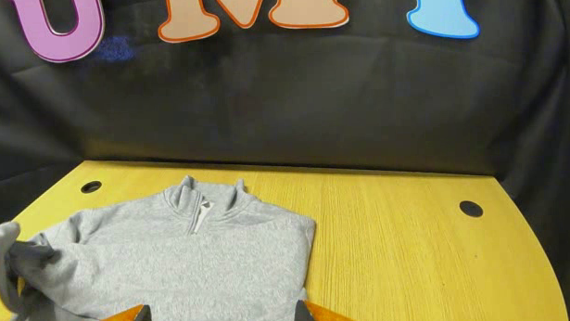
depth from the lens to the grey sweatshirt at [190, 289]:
33.0 centimeters
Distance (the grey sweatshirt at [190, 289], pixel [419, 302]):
30.2 centimeters
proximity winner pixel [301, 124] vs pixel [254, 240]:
pixel [254, 240]
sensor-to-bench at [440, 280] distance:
35.0 centimeters
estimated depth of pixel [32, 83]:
50.1 centimeters
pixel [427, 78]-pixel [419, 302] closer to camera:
pixel [419, 302]
